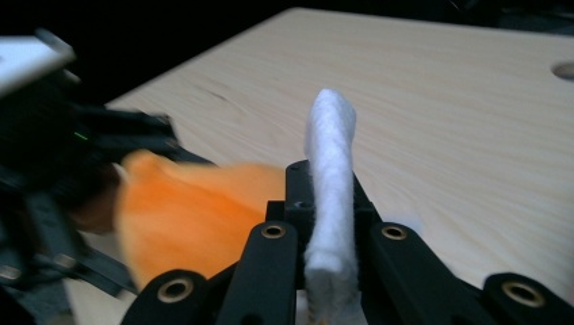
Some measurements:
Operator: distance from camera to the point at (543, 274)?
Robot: 184 millimetres.
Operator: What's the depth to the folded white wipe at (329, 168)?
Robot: 85 millimetres.
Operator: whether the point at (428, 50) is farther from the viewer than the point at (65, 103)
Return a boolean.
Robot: True
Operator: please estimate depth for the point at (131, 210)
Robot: 106 millimetres.
